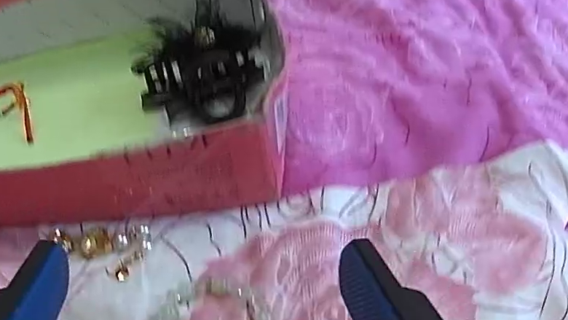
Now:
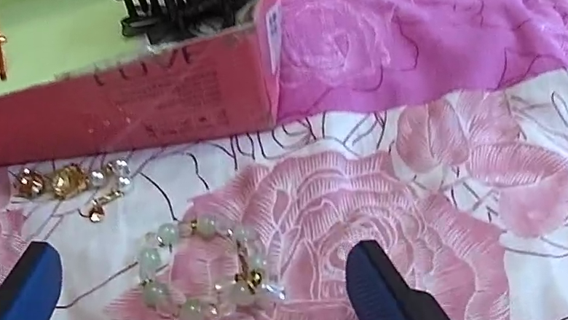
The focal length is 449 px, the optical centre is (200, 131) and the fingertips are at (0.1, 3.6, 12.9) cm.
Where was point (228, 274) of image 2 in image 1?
out of view
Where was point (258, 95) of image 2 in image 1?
[266, 173]
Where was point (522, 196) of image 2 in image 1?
[495, 259]
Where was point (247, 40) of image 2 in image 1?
[257, 129]
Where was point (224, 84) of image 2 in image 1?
[236, 164]
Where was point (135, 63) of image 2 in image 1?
[161, 147]
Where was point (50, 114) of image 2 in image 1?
[80, 184]
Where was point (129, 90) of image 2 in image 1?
[153, 168]
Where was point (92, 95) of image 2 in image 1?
[119, 170]
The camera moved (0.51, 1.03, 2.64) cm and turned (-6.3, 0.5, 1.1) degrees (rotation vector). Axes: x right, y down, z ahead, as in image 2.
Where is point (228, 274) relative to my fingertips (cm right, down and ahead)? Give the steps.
Match in image 1: out of view, so can't triangulate
Estimated depth ≈ 14.2 cm
Right of the camera ≈ 0.9 cm
Down from the camera ≈ 4.7 cm
Offset = (right, down, depth) - fingertips = (0.9, 4.7, 14.2) - (0.1, 3.6, 12.9) = (0.8, 1.1, 1.3) cm
Would the fingertips close on that exact spot? maybe
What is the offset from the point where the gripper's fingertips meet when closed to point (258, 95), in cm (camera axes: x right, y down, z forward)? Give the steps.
Match in image 1: (266, 173)
Lens distortion: small
With the camera's turn undone = (266, 173) rotated by (6.3, -0.5, -1.1) degrees = (262, 122)
Parallax in y = 122 - 95 = 27 px
Pixels from centre = 122 - 131 = -9 px
Depth = (focal length · move down - pixels from centre · move ahead) / parallax = (449 · 1.03 - (-9) · 2.64) / 27 = (462.47 - (-23.76)) / 27 = 486.23 / 27 = 18.0 cm
Right of the camera = (x - centre x) · depth / focal length = (258 - 200) · 18.0 / 449 = 2.3 cm
Down from the camera = (y - centre y) · depth / focal length = (95 - 131) · 18.0 / 449 = -1.4 cm
Offset = (right, down, depth) - fingertips = (2.3, -1.4, 18.0) - (0.1, 3.6, 12.9) = (2.2, -5.0, 5.1) cm
Would the fingertips close on that exact spot? no
